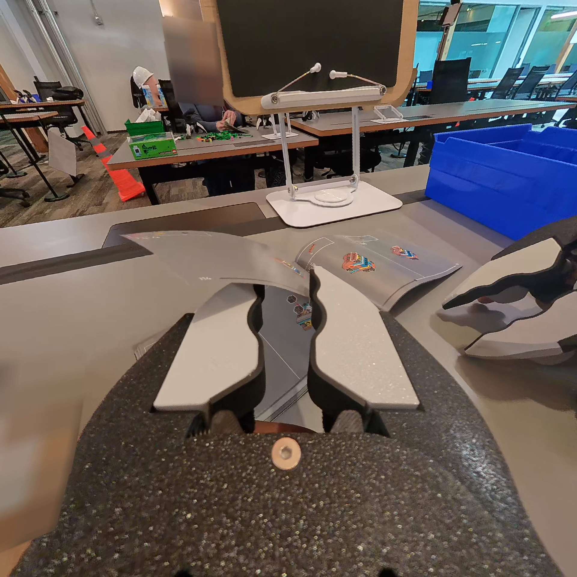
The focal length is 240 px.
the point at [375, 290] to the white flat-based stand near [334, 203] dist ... 26.5cm
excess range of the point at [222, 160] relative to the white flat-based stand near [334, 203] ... 120.1cm
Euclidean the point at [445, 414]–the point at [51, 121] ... 633.2cm
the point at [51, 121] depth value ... 405.8cm
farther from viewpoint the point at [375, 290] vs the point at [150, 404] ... the point at [375, 290]
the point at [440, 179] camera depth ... 42.7cm
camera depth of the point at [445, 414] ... 6.0cm
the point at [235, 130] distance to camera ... 183.0cm
